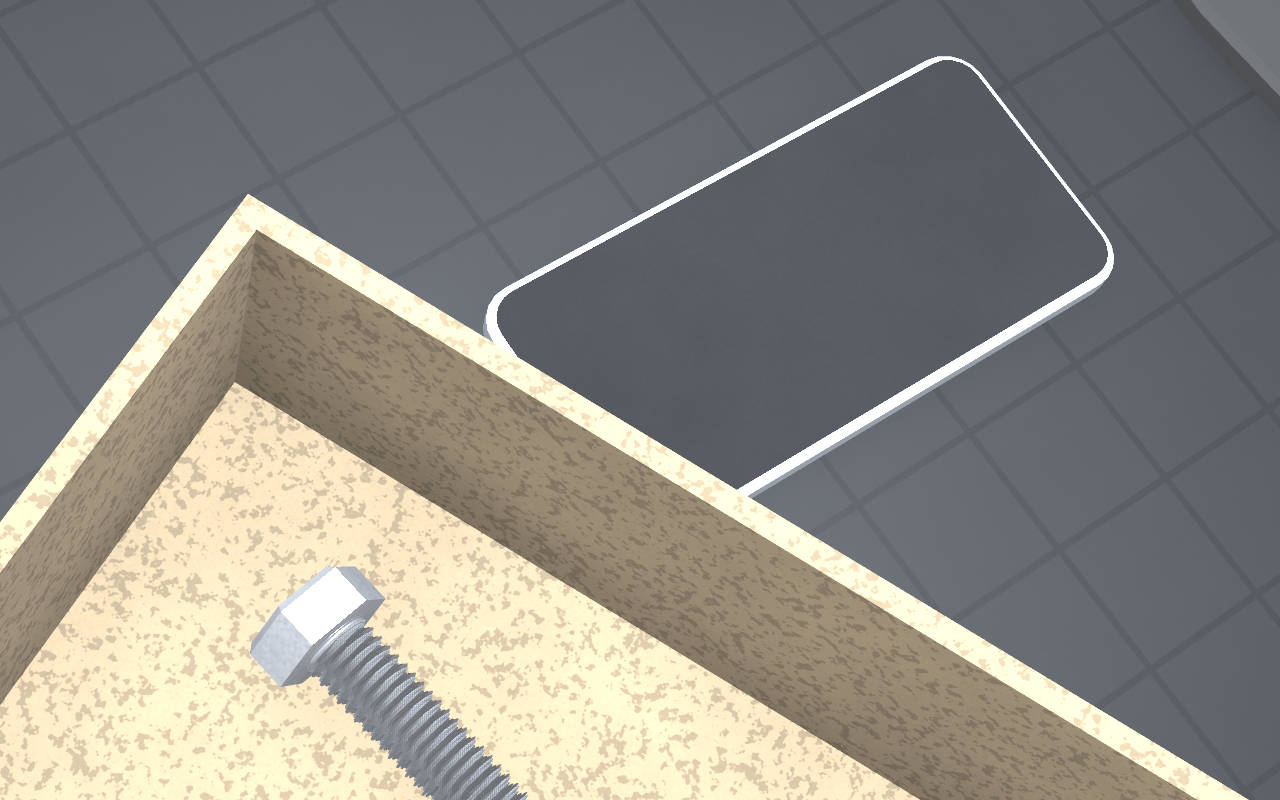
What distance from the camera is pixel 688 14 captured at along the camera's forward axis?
2.121 ft

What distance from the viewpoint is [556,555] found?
56.9 cm

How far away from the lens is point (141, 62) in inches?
24.13

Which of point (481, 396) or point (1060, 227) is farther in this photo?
point (1060, 227)

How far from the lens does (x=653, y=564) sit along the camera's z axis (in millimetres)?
548

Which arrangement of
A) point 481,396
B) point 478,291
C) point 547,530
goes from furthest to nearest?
point 478,291
point 547,530
point 481,396

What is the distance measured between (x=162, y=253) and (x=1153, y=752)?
240mm

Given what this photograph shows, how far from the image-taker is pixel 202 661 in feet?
1.826

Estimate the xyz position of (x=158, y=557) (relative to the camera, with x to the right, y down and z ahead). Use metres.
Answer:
(-0.100, 0.033, 0.564)

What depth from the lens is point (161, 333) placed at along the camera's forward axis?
506mm

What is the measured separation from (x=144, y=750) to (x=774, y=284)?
6.89 inches

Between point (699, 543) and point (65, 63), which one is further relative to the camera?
point (65, 63)

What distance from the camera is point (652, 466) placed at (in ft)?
1.687

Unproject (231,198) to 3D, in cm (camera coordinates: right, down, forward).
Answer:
(-9.1, -4.5, 60.4)

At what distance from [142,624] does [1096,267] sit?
0.768 ft

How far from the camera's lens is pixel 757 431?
1.956ft

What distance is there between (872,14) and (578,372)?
0.422 ft

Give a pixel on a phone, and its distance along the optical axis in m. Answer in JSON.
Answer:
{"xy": [815, 280], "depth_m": 0.615}
